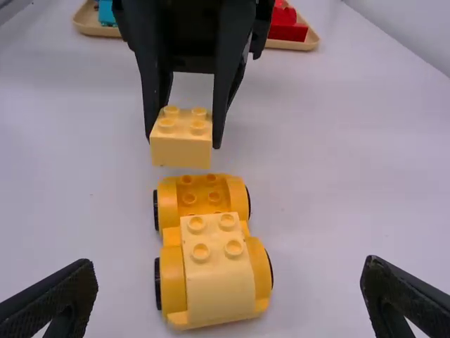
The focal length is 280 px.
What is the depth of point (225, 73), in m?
0.150
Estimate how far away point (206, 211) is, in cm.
17.2
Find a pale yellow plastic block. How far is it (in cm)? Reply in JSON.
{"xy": [219, 281], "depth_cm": 12.5}
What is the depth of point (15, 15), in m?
0.414
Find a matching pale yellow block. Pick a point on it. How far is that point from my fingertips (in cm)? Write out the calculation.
Where the fingertips would meet: pixel (227, 273), depth ≈ 9.5 cm
Matching pale yellow block: pixel (181, 146), depth ≈ 14.3 cm
Ahead = object depth - fingertip depth = 14.3 - 9.5 = 4.8 cm
Right of the fingertips ≈ -2.4 cm
Down from the fingertips ≈ -4.8 cm
Distance = √(ahead² + right² + down²) = √(4.8² + (-2.4)² + (-4.8)²) = 7.2 cm
